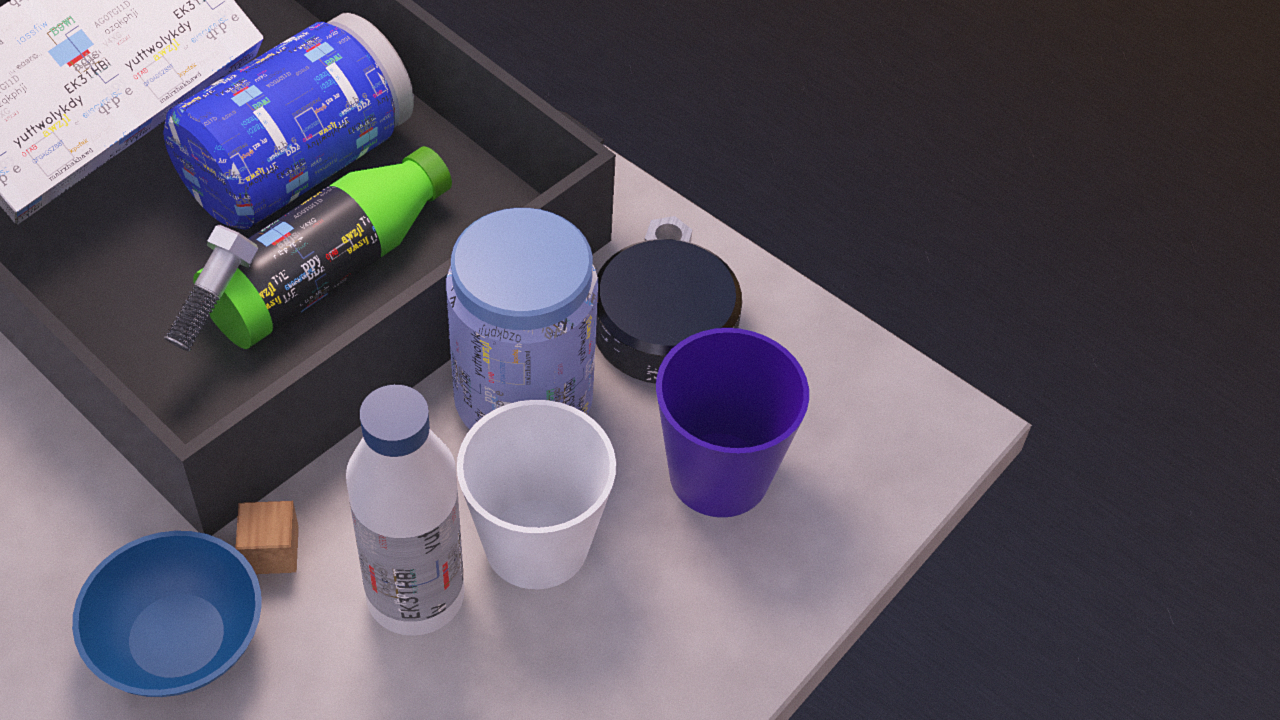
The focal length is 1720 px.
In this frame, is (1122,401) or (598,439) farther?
(1122,401)

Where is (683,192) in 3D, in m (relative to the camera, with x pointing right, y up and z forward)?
(0.059, 0.228, 2.333)

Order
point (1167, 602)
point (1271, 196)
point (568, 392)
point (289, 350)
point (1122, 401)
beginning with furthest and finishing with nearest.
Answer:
point (1271, 196), point (1122, 401), point (1167, 602), point (289, 350), point (568, 392)

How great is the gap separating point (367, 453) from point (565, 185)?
248mm

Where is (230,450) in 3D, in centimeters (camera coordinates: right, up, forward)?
(-20.6, -4.6, 86.4)

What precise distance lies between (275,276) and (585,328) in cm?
18.7

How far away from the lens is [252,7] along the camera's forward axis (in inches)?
44.72

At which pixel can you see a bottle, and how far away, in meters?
[326, 244], 0.960 meters

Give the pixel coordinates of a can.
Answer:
[661, 302]

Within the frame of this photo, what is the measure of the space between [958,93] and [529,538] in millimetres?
1785

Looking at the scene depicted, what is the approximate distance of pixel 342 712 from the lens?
84.4 centimetres

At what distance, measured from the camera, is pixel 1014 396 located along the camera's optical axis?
2154mm

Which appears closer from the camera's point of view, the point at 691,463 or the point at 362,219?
the point at 691,463

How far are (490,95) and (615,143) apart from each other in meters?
1.366

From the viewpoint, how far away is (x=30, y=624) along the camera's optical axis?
86.5 centimetres

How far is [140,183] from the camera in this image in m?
1.039

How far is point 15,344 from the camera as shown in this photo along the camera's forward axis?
96.3 centimetres

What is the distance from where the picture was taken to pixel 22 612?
868mm

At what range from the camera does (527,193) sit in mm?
1049
